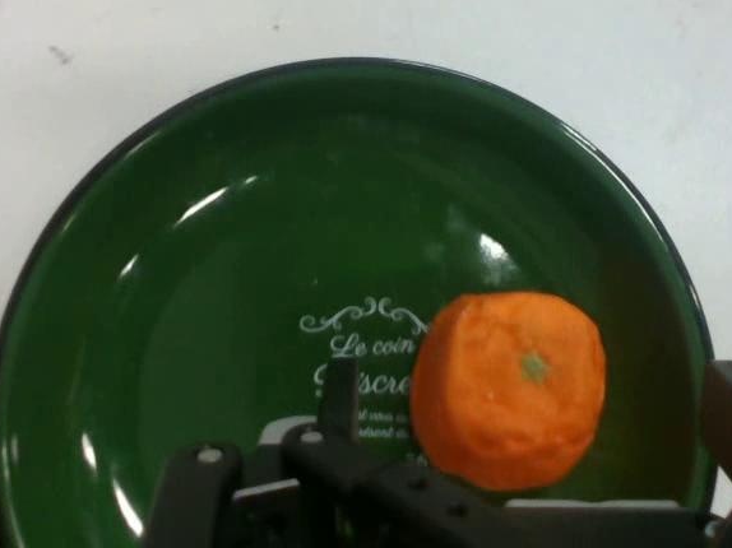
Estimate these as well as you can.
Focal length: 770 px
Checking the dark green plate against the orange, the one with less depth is the orange.
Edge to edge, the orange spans 6.2 cm.
